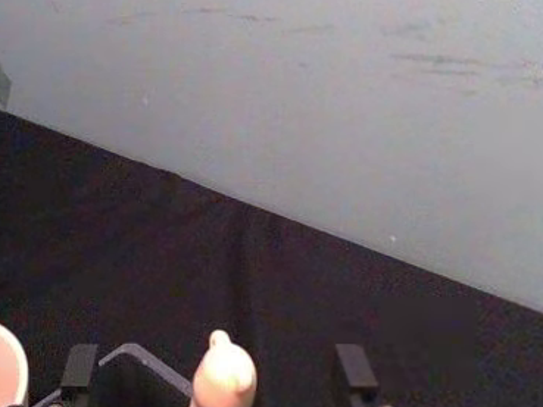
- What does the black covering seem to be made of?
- Fabric
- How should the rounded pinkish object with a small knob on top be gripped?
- Gently, around its wider body
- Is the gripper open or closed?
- It looks open.
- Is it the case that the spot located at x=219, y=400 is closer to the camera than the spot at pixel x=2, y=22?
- yes
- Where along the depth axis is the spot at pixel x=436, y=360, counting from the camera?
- The distance between the camera and the spot at pixel x=436, y=360 comes out to 378 mm.
